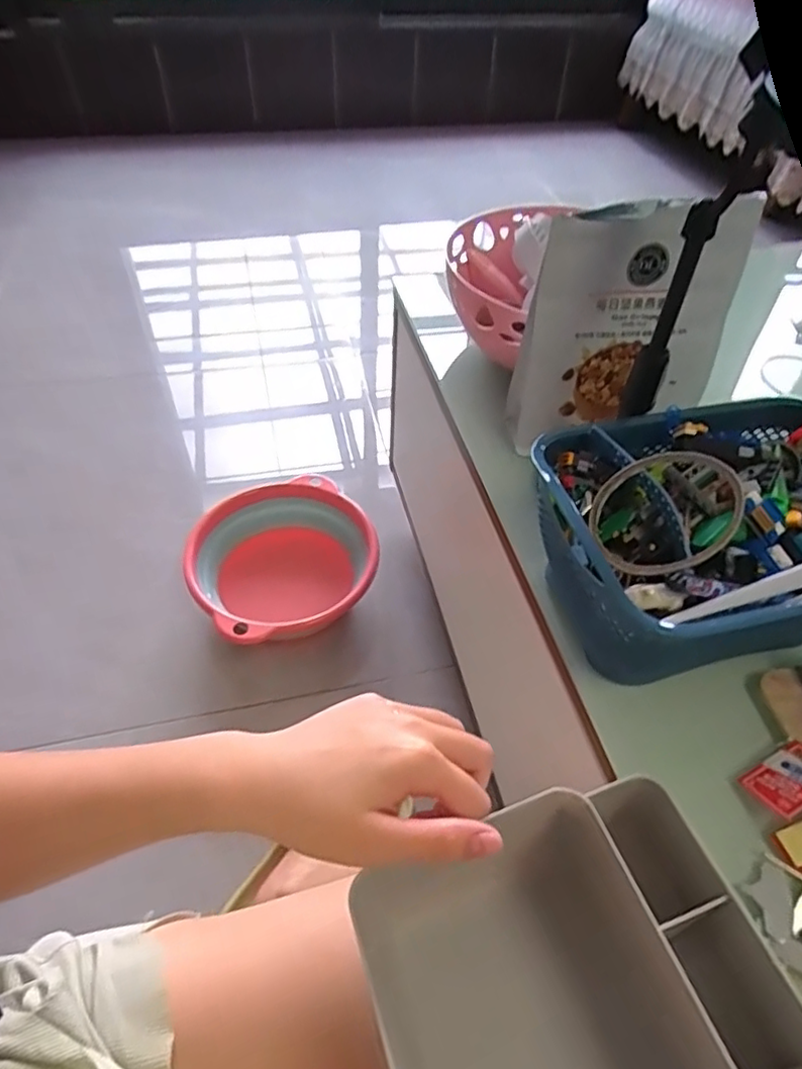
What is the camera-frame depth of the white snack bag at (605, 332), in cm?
52.3
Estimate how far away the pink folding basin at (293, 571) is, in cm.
91.8
